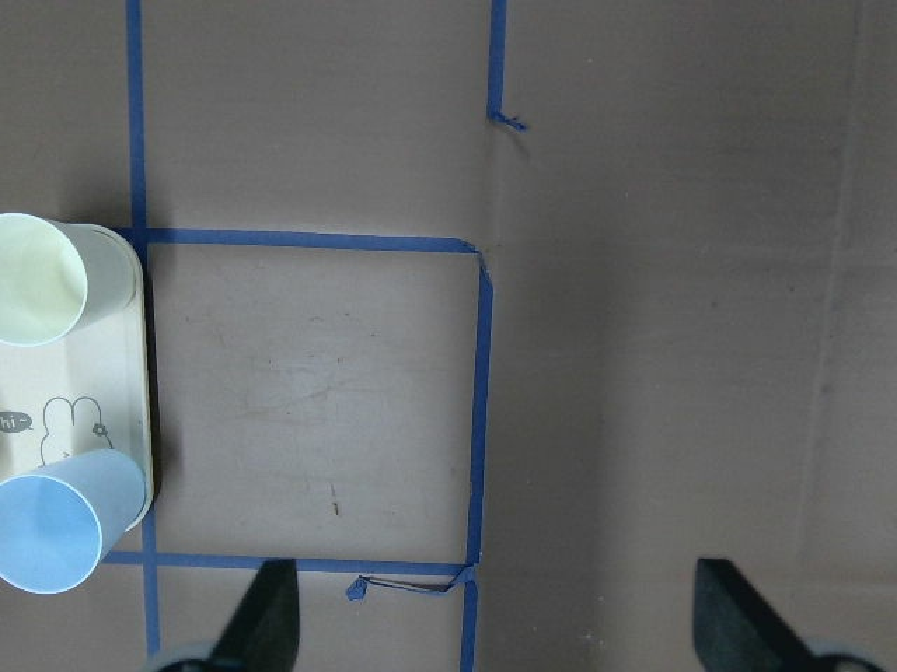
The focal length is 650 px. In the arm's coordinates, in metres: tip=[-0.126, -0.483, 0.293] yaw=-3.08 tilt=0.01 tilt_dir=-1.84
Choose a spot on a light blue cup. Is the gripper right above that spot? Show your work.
Light blue cup: at (66, 510)
Spot straight below the gripper: (471, 376)
Error right in the image ≈ -0.288 m
Error up in the image ≈ -0.087 m
Image right, in the arm's axes = (cos(yaw), sin(yaw)) = (cos(-3.08), sin(-3.08)) = (-0.998, -0.062)
Image up, in the arm's axes = (-sin(yaw), cos(yaw)) = (0.062, -0.998)
Move = error right * image right + error up * image up = -0.288 * (-0.998, -0.062) + (-0.087) * (0.062, -0.998) = (0.282, 0.105) m
Target = tip + move = (-0.126, -0.483) + (0.282, 0.105) = (0.156, -0.378) m
Length of the move = sqrt(0.282^2 + 0.105^2) = 0.301 m
Lined up (within 0.02 m)? 0.301 >= 0.02, so no
